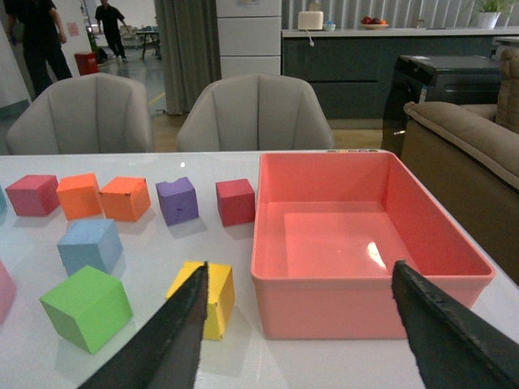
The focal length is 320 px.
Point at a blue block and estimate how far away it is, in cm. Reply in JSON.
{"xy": [91, 242], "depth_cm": 43.8}
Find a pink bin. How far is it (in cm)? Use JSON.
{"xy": [339, 215], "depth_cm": 59.9}
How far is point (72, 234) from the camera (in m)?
0.452
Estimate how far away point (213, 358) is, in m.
0.359
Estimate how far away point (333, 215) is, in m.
0.599
